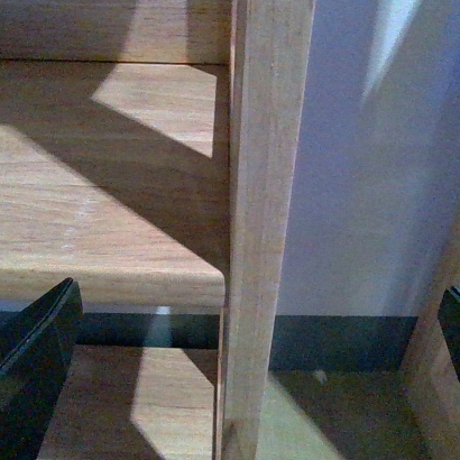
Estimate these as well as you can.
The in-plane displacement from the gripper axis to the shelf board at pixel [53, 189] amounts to 9.3 centimeters to the left and 3.6 centimeters down.
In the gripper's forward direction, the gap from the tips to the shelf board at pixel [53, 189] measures 12.3 centimeters.
